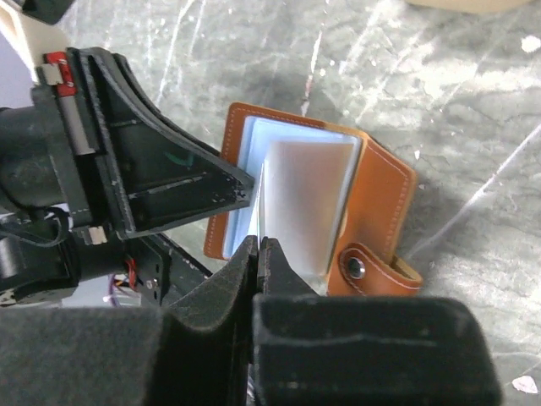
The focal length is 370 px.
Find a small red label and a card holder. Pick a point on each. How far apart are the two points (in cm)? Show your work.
Small red label: at (55, 58), depth ≈ 17.4 cm
Card holder: at (366, 271), depth ≈ 19.5 cm
Difference in the image plane ≈ 18.6 cm
Depth difference = 19.5 − 17.4 = 2.1 cm
Total distance = √(difference in the image plane² + depth difference²) = √(18.6² + 2.1²) = 18.7 cm
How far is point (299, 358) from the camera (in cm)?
3.0
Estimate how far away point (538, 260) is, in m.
0.168
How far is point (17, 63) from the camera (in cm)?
54.6
